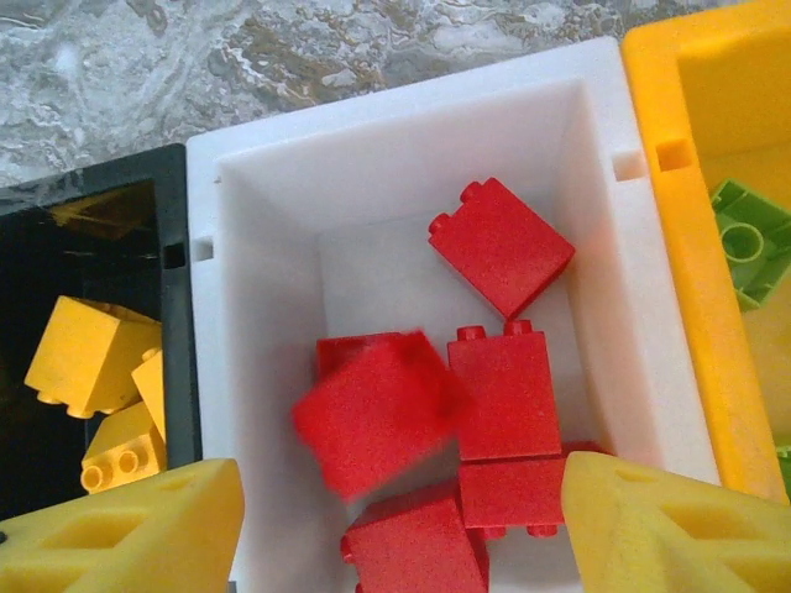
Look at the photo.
- How far apart are the jaw tips and the square-set red brick at (x=498, y=243)?
[a] 4.5 cm
[b] 9.2 cm
[c] 1.1 cm
[d] 2.2 cm
- b
- left or right of the gripper, the white bin at (x=314, y=203)?
[a] left
[b] right
- a
- The white bin at (x=314, y=203): still ahead of the fingertips after they advance 19 cm in the direction they face?
[a] Yes
[b] No
- b
